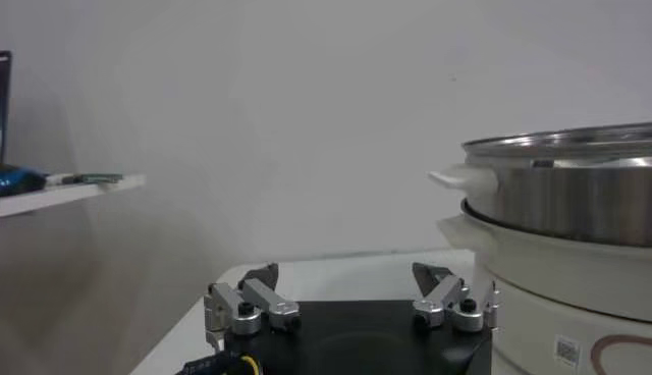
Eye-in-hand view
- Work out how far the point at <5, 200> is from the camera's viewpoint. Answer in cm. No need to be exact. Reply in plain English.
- The point at <5, 200> sits 36cm from the camera.
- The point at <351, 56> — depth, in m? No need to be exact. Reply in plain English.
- From the lens, the point at <351, 56> is about 0.62m away.
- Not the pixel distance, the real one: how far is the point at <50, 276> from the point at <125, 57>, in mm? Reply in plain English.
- Measured in 3D, the distance from the point at <50, 276> to the point at <125, 57> is 519mm.
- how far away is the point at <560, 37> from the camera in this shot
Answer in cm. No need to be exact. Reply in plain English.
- The camera is separated from the point at <560, 37> by 59cm.
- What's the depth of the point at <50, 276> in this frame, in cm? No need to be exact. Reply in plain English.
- The range from the camera to the point at <50, 276> is 75cm.
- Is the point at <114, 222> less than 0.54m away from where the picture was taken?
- nope
